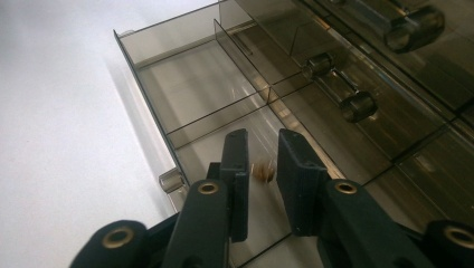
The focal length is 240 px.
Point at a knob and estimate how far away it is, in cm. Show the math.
Location: (358, 105)
Edges: (352, 94), (364, 118)
Apparent size = sqrt((364 - 352)^2 + (118 - 94)^2) = 27 px
True size ≈ 1.1 cm
Depth = focal length * true size / apparent size = 240 * 1.1 / 27 = 9.8 cm
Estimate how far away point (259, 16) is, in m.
0.138
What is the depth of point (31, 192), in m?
0.129
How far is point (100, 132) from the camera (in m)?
0.149
